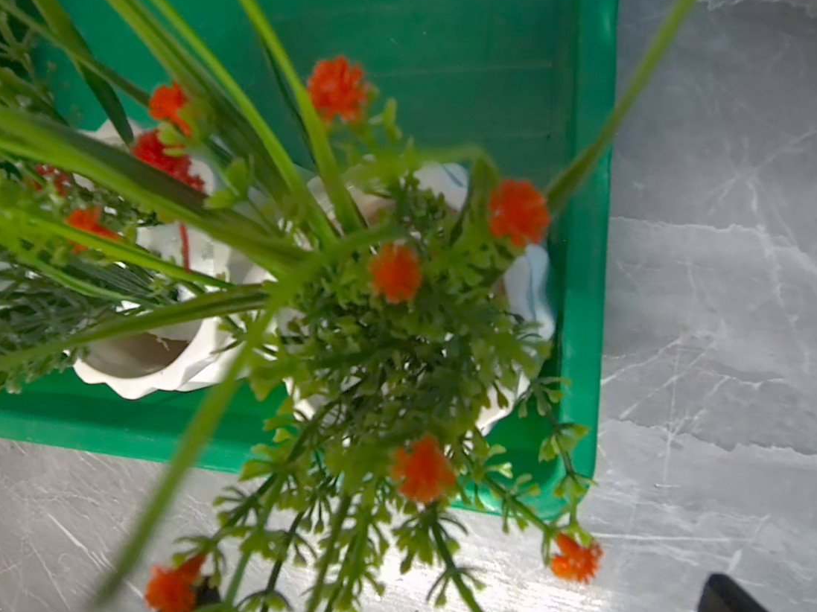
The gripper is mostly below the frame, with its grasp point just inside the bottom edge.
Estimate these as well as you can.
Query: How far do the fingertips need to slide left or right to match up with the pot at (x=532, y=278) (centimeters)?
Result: Right by 2.0 cm.
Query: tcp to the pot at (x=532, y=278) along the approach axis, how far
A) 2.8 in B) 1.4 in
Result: A) 2.8 in
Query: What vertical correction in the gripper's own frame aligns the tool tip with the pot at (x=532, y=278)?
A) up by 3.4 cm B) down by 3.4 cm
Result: A) up by 3.4 cm
